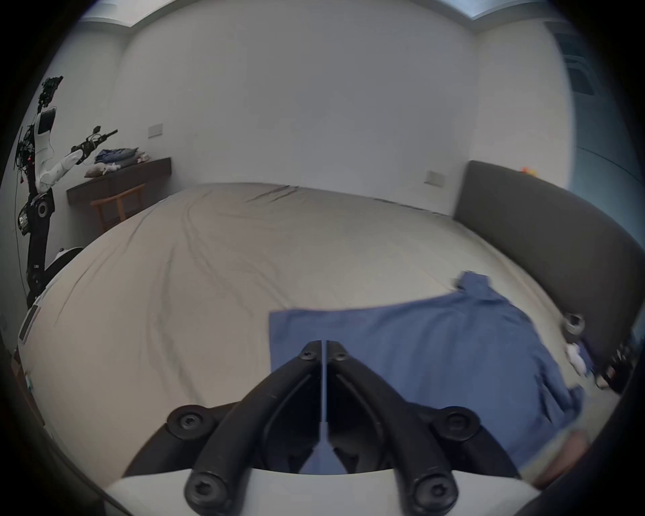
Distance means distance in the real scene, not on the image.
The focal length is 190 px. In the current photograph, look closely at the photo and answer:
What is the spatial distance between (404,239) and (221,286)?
2.086 feet

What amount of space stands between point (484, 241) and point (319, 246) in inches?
42.18

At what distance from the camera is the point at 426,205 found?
1.261m

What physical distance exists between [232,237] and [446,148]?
56.89 inches

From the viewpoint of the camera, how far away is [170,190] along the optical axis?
114.0 centimetres

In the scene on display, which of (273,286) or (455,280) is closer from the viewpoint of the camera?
(273,286)

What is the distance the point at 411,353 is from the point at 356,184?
1139mm

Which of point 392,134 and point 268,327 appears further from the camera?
point 392,134

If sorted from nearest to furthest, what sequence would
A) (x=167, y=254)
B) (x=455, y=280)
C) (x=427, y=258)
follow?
(x=167, y=254) → (x=455, y=280) → (x=427, y=258)

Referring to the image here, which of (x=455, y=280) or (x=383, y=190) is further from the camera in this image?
(x=383, y=190)

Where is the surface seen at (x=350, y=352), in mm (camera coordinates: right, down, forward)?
(42, 143, 267)

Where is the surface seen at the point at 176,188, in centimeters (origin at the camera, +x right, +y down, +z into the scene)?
(-113.2, -54.8, 113.9)

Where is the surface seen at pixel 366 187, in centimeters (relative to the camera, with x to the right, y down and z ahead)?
(29.6, -47.8, 121.1)

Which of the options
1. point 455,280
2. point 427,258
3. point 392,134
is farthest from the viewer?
point 392,134

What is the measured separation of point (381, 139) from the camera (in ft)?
3.407

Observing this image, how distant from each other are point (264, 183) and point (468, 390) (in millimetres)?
1342

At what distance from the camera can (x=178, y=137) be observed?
3.070 ft

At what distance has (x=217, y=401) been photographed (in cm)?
17.3

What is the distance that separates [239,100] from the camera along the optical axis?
86.9 cm

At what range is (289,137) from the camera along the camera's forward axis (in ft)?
3.384

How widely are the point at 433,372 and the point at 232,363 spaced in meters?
0.306

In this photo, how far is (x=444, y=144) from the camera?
1016 mm

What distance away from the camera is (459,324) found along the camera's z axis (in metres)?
0.330
